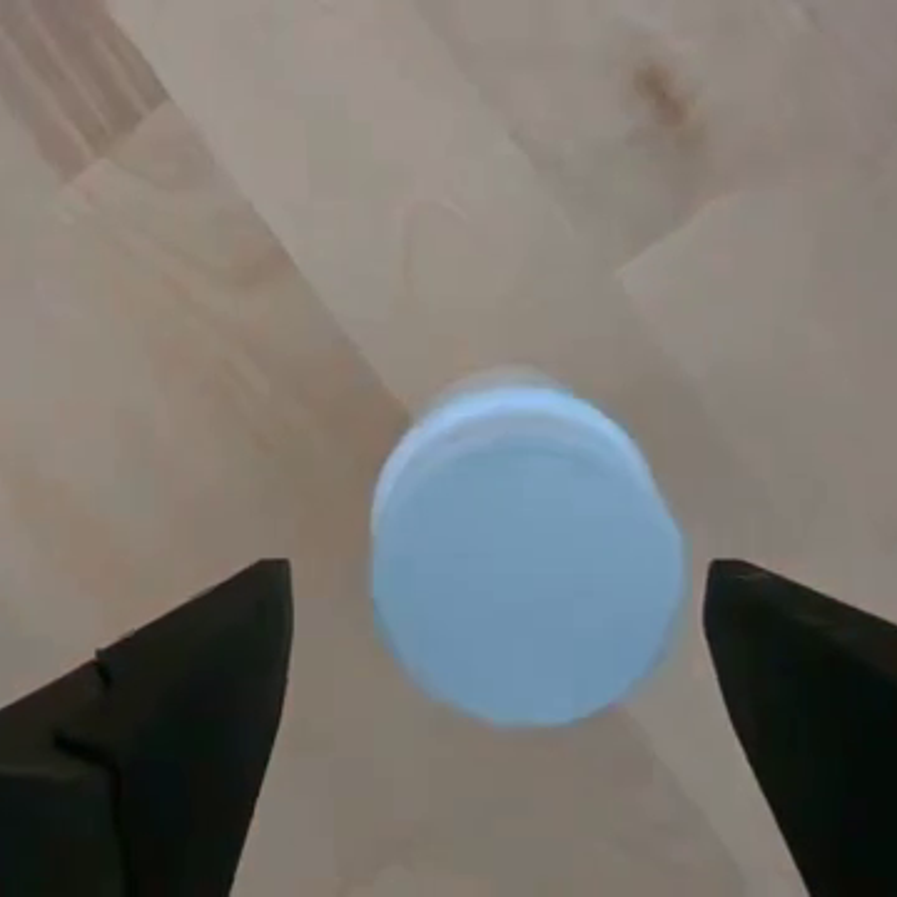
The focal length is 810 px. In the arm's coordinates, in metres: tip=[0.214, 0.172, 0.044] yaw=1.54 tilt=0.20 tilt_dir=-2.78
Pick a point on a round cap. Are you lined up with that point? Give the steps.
Round cap: at (526, 549)
Where the gripper would land: (492, 589)
Gap right in the image ≈ 0.004 m
Gap up in the image ≈ 0.011 m
Image right, in the arm's axes = (cos(yaw), sin(yaw)) = (cos(1.54), sin(1.54)) = (0.031, 1.000)
Image up, in the arm's axes = (-sin(yaw), cos(yaw)) = (-1.000, 0.031)
Move = gap right × image right + gap up × image up = 0.004 × (0.031, 1.000) + 0.011 × (-1.000, 0.031) = (-0.011, 0.004) m
New position = tip + move = (0.214, 0.172) + (-0.011, 0.004) = (0.203, 0.176) m
Distance to move = √((-0.011)² + 0.004²) = 0.012 m
Lined up (within 0.02 m)? 0.012 < 0.02, so yes
